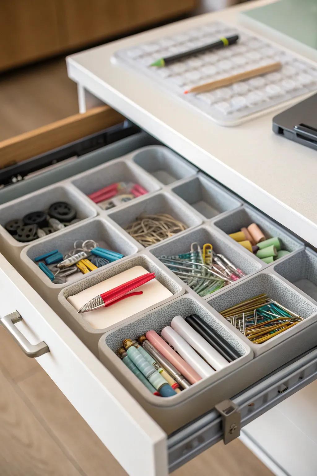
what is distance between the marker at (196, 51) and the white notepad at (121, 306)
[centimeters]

approx 40.4 cm

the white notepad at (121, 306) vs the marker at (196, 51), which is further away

The marker is deeper.

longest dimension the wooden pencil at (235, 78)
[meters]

I make the wooden pencil at (235, 78) about 0.130 m.

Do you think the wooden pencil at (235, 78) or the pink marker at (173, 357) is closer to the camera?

Going with the pink marker.

